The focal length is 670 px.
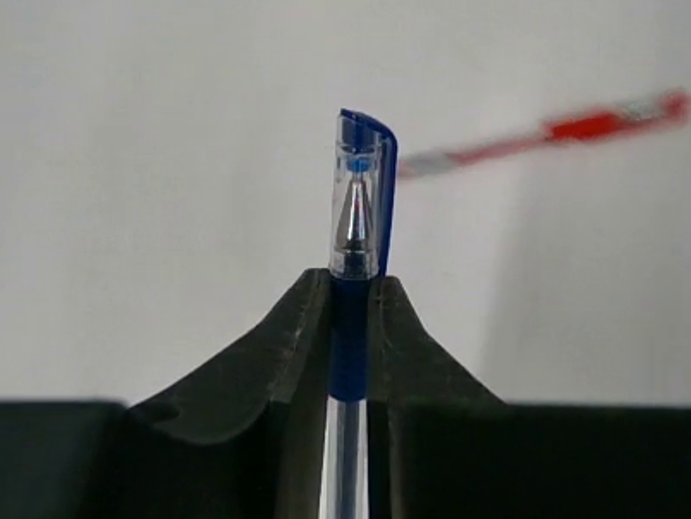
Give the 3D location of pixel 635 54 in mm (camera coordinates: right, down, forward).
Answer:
(135, -96, 301)

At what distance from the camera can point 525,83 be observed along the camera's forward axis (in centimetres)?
30.9

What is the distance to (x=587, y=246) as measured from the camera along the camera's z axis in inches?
11.50

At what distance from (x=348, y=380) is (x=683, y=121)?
0.768ft

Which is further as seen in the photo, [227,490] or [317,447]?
[317,447]

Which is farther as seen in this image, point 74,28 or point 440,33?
point 74,28

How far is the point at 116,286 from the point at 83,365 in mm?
39

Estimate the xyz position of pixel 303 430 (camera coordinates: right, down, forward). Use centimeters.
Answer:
(-0.6, 2.6, 10.5)

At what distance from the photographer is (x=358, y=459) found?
5.93 inches

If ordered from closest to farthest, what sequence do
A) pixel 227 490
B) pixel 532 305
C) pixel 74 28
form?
pixel 227 490 < pixel 532 305 < pixel 74 28

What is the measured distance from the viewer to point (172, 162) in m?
0.334

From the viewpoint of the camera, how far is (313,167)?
32.0 centimetres

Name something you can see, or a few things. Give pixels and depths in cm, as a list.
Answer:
- blue pen [354, 234]: 13.6 cm

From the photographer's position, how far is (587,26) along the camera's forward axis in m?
0.308

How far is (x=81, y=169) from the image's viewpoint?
342 millimetres

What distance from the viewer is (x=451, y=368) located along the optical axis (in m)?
0.093

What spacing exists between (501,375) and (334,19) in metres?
0.190

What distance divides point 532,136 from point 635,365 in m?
0.110
